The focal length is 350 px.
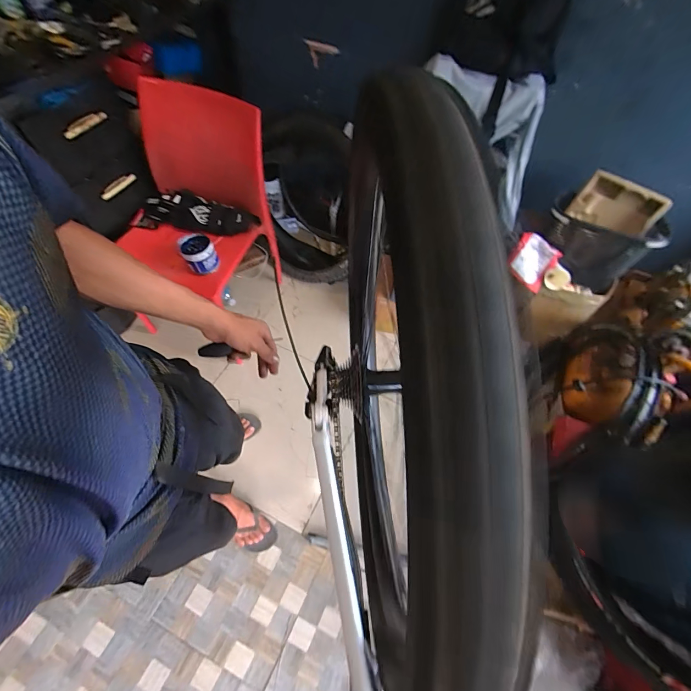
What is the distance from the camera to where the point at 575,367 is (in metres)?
1.336

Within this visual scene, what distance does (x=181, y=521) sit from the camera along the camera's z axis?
563 mm

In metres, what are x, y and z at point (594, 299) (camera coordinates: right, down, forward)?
(0.836, -0.154, 1.176)

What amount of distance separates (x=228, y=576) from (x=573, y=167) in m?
1.924

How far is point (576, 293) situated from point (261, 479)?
1277 millimetres

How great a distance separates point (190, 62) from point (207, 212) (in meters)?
0.665

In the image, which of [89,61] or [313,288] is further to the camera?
[313,288]

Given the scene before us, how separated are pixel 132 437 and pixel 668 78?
64.80 inches

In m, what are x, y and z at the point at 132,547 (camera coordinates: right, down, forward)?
(-0.282, 0.268, 0.463)

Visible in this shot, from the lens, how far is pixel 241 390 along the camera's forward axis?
4.736ft

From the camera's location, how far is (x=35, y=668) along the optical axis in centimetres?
99.7

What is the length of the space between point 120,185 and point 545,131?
1.519 meters

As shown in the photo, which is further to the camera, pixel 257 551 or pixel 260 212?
pixel 260 212

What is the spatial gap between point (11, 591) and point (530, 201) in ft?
5.825

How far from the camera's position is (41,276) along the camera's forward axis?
0.219 meters

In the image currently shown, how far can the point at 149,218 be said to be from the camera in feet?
4.131

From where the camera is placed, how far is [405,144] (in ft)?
0.680

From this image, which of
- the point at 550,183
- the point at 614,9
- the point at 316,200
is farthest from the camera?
the point at 316,200

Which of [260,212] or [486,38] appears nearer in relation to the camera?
[486,38]

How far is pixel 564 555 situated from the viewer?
3.021ft

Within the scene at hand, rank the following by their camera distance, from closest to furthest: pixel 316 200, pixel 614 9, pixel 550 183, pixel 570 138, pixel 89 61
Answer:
pixel 614 9, pixel 89 61, pixel 570 138, pixel 550 183, pixel 316 200

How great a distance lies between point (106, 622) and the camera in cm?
105.7

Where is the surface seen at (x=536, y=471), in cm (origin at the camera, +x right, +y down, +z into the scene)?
(60.5, 39.8, 110.8)
